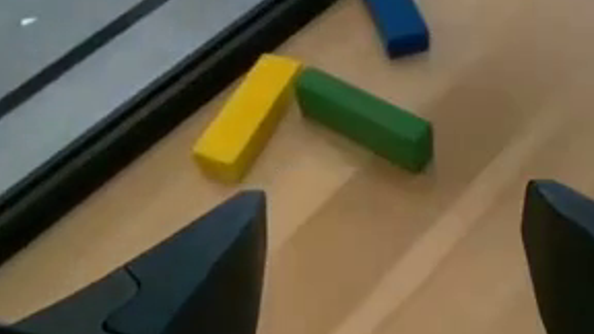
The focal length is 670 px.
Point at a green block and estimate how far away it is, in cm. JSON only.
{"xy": [357, 114], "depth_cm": 32.5}
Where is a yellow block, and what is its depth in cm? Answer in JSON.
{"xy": [229, 145], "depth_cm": 33.3}
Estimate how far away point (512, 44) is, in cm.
37.2
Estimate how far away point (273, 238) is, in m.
0.311
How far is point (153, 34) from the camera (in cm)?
187.4
